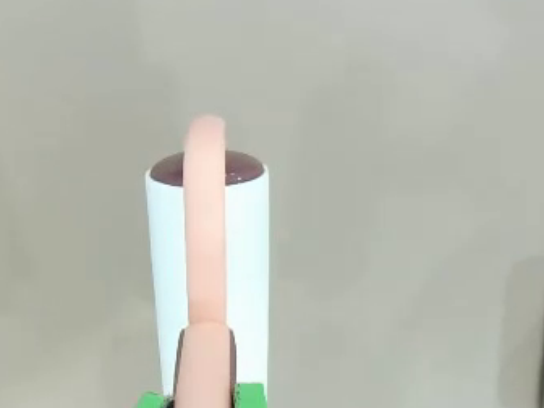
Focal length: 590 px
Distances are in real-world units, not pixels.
Query: Give an estimate of the distance between the spot at pixel [497, 88] and the spot at pixel [347, 314]. Tell me briefly.
Result: About 221 mm apart.
Query: At what distance from the camera does the spot at pixel [117, 340] appear? Tell me briefly.
Result: I'd say 325 mm.
Query: Depth check: which is nearer the camera, the spot at pixel [67, 272] or the spot at pixel [399, 358]? Tell me briefly.
Result: The spot at pixel [67, 272] sits closer.
Query: What's the as-the-crow-flies distance from the spot at pixel [15, 313] to the spot at pixel [117, 340]? Tell me briefly.
Result: Roughly 61 mm.
Query: What is the depth value of the spot at pixel [497, 88]? Tell me briefly.
Result: The spot at pixel [497, 88] sits about 445 mm away.
Query: What's the camera's distance to the spot at pixel [282, 258]? Tell me briefly.
Result: Close to 367 mm.
Query: please estimate depth for the spot at pixel [15, 313]
Tell me briefly.
Result: 303 mm from the camera.
Query: The spot at pixel [282, 258] is how far from the spot at pixel [67, 272]? Tell me briefly.
Result: 132 mm or so.
